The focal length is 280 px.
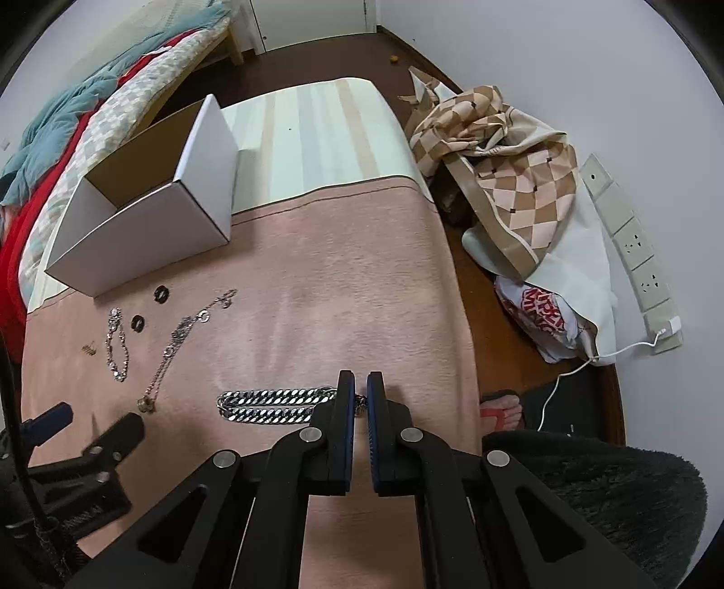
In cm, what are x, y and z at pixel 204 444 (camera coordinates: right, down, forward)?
(-9.7, 8.5, 13.9)

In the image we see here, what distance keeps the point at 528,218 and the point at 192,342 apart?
566mm

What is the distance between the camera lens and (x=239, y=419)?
0.473 ft

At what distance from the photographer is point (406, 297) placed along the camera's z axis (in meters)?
0.162

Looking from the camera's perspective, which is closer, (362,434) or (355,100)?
(362,434)

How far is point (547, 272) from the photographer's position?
0.446 meters

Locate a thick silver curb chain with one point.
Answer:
(272, 406)

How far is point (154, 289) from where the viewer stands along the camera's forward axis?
0.585 ft

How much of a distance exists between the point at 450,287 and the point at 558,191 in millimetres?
470

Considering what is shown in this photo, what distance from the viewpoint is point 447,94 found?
58.8 centimetres

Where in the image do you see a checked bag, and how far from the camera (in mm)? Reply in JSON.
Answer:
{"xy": [507, 172], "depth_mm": 501}

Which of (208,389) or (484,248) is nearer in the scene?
(208,389)

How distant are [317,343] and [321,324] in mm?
11

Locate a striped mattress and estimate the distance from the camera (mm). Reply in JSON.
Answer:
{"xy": [317, 127], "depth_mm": 220}

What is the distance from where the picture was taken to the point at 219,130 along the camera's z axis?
0.570ft

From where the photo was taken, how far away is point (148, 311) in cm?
17.3

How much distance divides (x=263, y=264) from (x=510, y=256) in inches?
17.76

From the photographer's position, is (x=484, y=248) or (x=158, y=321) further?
(x=484, y=248)

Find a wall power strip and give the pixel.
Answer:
(634,254)

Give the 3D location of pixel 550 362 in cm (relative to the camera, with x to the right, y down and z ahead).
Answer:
(44.5, 12.7, 53.1)

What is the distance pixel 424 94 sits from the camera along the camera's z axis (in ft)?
1.889
